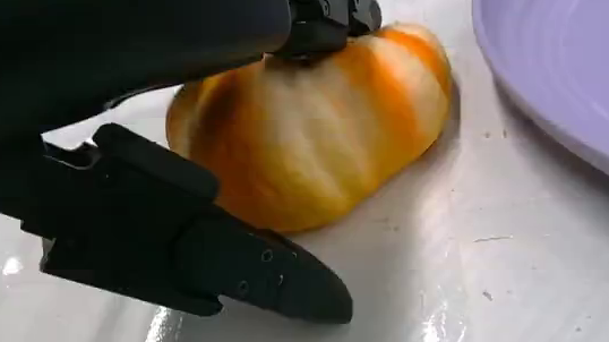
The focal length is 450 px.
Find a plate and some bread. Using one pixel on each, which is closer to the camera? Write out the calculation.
Plate: pixel (575, 36), depth ≈ 16.1 cm
Bread: pixel (315, 133), depth ≈ 13.6 cm
Comparison: 13.6 < 16.1
Answer: bread
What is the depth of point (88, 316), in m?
0.17
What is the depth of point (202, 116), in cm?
14.0
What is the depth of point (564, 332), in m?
0.11
